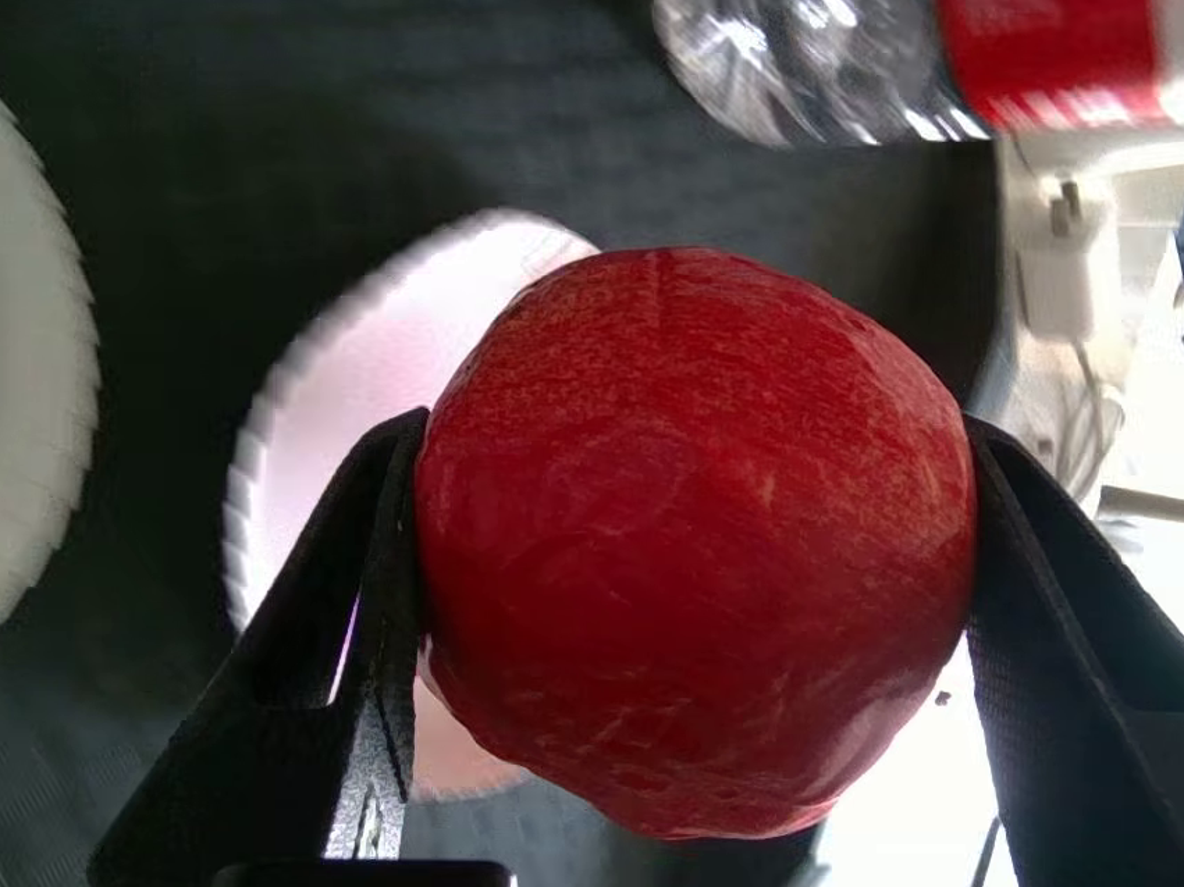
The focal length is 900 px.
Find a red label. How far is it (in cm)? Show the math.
Pixel: (971, 34)
Opposite edges: (944, 47), (1158, 42)
Span in pixels = sqrt((1158 - 944)^2 + (47 - 42)^2) = 214 px
True span: about 3.2 cm
Distance from the camera = focal length * true span / span in pixels = 900 * 3.2 / 214 = 13.5 cm
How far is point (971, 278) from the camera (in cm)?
28.9
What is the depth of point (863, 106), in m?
0.174
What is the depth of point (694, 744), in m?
0.092
